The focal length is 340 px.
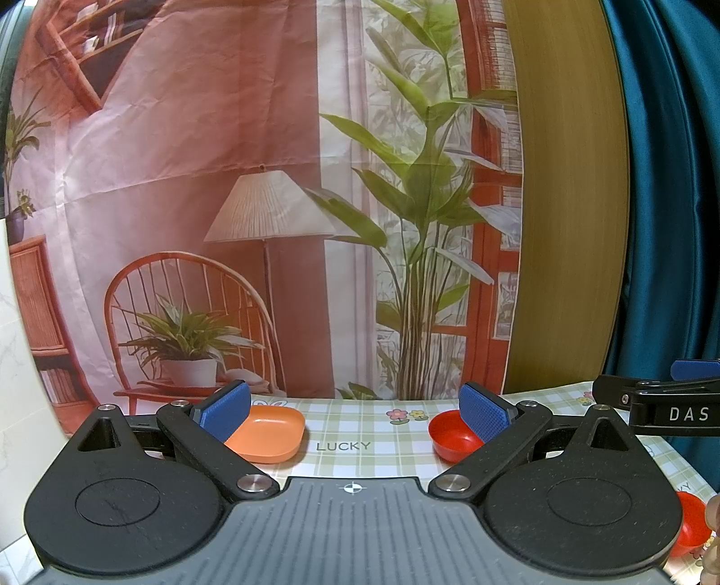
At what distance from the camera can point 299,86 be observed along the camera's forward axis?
0.482 metres

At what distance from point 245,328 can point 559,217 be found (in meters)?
0.653

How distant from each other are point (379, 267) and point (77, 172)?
0.703 m

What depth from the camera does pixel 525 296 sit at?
62.7cm

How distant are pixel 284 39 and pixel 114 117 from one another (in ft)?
1.259

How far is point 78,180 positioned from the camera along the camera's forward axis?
1.775 feet

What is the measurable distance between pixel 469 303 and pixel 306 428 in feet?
1.262

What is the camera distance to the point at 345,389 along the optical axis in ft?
2.334

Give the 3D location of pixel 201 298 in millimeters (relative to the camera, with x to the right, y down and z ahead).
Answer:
(-289, -10, 620)

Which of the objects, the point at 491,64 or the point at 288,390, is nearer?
the point at 491,64

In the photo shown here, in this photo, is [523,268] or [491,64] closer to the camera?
[491,64]

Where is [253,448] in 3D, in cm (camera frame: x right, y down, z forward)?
(-16.9, 25.2, 53.8)

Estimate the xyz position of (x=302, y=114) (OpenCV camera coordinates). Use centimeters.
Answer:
(-8.0, -31.0, 49.8)

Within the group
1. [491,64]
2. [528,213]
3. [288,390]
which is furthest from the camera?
[288,390]

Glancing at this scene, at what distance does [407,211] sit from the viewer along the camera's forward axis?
54.6 cm

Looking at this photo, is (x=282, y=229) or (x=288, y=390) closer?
(x=282, y=229)

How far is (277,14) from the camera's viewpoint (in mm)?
432

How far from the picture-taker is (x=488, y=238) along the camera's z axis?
56.4 centimetres

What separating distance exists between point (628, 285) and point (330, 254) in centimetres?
67.5

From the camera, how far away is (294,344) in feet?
2.154

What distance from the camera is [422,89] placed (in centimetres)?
47.8

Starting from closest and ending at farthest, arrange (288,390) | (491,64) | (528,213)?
(491,64)
(528,213)
(288,390)

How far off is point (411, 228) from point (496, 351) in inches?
12.57
